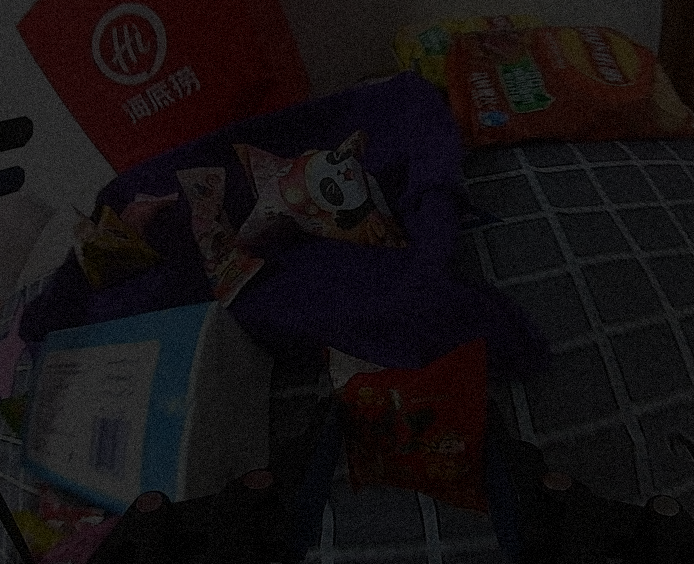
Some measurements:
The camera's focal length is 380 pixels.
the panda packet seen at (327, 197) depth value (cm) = 18.5
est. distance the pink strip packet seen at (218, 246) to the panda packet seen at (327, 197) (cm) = 7.9
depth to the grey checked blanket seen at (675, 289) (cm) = 13.3
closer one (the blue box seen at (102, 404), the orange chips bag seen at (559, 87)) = blue box
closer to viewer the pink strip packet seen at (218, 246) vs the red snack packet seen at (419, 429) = red snack packet
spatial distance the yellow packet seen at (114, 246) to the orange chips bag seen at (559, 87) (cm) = 32.5
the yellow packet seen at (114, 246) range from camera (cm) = 23.5
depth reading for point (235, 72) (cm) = 28.3
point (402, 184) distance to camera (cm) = 22.4
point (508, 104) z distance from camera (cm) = 20.7
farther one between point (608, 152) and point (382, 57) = point (382, 57)
